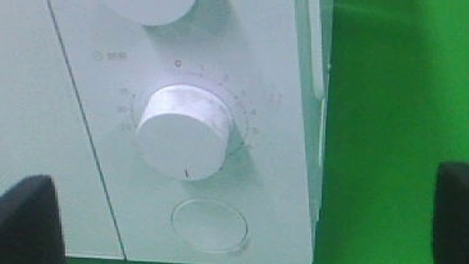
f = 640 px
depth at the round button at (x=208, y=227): 28.9 cm
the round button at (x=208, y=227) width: 3.5 cm
